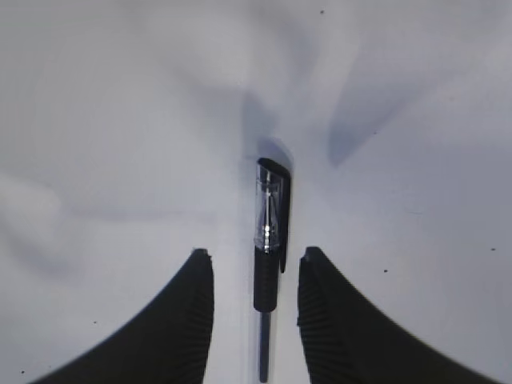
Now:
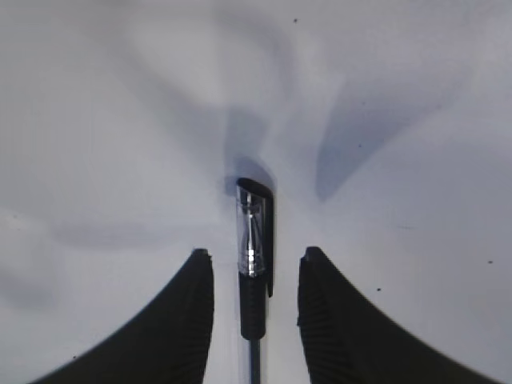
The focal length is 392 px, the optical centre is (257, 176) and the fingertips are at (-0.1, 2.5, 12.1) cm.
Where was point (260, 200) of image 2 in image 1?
[278, 179]
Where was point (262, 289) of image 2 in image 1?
[275, 263]
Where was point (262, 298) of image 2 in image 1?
[275, 272]
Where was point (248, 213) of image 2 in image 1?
[267, 191]
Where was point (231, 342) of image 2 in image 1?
[244, 314]
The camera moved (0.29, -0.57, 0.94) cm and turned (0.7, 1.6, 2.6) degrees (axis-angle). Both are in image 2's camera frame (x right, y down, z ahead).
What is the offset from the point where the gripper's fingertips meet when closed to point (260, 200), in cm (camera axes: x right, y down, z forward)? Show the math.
Same point in image 1: (278, 179)
Lens distortion: small
Without the rotation = (278, 179) rotated by (-0.7, -1.6, -2.6) degrees = (267, 183)
Shift in y = 183 − 200 = -17 px
Pixels from centre = 183 − 176 = 7 px
Depth = (focal length × move down − pixels from centre × move ahead) ÷ shift = (392 × (-0.57) − 7 × 0.94) ÷ (-17) = (-223.44 − 6.58) ÷ (-17) = -230.02 ÷ (-17) = 13.5 cm
Right of the camera = (x − centre x) × depth ÷ focal length = (260 − 257) × 13.5 ÷ 392 = 0.1 cm
Down from the camera = (y − centre y) × depth ÷ focal length = (200 − 176) × 13.5 ÷ 392 = 0.8 cm
Offset = (right, down, depth) − fingertips = (0.1, 0.8, 13.5) − (-0.1, 2.5, 12.1) = (0.2, -1.7, 1.4) cm
Is that point where the fingertips would close? no
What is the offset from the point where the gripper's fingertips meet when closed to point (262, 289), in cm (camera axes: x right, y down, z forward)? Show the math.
Same point in image 1: (275, 263)
Lens distortion: small
Without the rotation = (275, 263) rotated by (-0.7, -1.6, -2.6) degrees = (268, 267)
Shift in y = 267 − 289 = -22 px
Pixels from centre = 267 − 176 = 91 px
Depth = (focal length × move down − pixels from centre × move ahead) ÷ shift = (392 × (-0.57) − 91 × 0.94) ÷ (-22) = (-223.44 − 85.54) ÷ (-22) = -308.98 ÷ (-22) = 14.0 cm
Right of the camera = (x − centre x) × depth ÷ focal length = (262 − 257) × 14.0 ÷ 392 = 0.2 cm
Down from the camera = (y − centre y) × depth ÷ focal length = (289 − 176) × 14.0 ÷ 392 = 4.0 cm
Offset = (right, down, depth) − fingertips = (0.2, 4.0, 14.0) − (-0.1, 2.5, 12.1) = (0.3, 1.5, 1.9) cm
Is that point where the fingertips would close? no
